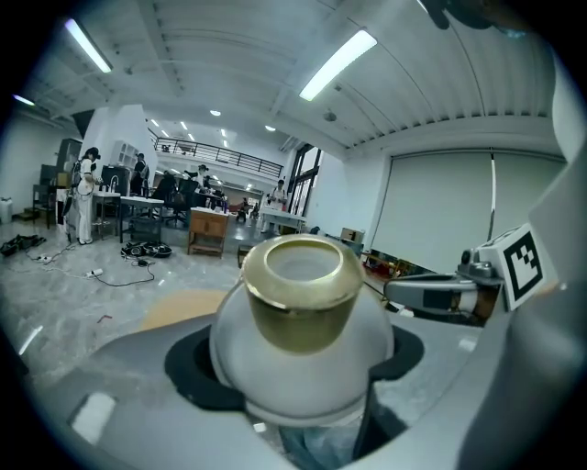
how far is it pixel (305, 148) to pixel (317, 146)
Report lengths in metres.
3.528 metres.
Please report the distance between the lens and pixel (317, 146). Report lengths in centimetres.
261.4 centimetres.
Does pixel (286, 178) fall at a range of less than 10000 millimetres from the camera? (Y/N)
Y.
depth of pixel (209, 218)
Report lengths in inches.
75.1 inches.
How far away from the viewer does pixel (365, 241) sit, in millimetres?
2224 millimetres.
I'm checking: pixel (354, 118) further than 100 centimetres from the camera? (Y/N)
Y.
